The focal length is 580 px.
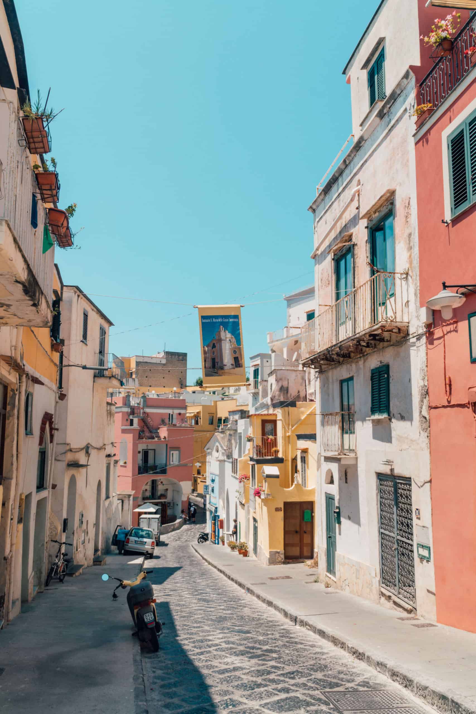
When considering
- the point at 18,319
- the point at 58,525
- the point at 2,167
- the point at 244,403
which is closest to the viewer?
the point at 2,167

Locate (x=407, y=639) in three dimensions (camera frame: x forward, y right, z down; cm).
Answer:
(848, 247, 412)

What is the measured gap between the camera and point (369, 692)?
6.61m

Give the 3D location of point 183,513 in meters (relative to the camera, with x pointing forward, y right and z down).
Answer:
(53.12, -5.03, 14.27)

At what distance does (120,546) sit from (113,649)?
22.6m

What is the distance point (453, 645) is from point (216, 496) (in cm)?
3461

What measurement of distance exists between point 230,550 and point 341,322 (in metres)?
20.6

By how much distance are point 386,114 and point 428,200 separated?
3.03m

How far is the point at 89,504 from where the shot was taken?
2311cm

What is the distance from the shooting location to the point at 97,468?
2497cm

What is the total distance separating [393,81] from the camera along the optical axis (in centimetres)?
1224

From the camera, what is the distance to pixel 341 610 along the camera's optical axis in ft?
37.1

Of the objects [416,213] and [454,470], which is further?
[416,213]

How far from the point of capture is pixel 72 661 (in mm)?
8125

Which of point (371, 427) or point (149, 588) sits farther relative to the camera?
point (371, 427)

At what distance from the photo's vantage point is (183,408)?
187 feet

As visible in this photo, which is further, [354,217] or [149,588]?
[354,217]

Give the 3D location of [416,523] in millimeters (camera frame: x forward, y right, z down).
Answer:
(10281, 3160, 2945)

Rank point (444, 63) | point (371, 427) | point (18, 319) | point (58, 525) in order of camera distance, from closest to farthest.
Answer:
point (18, 319)
point (444, 63)
point (371, 427)
point (58, 525)

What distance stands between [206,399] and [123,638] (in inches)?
2231

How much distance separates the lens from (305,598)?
43.3 ft

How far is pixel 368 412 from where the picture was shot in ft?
42.0

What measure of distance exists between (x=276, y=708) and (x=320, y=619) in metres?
4.51
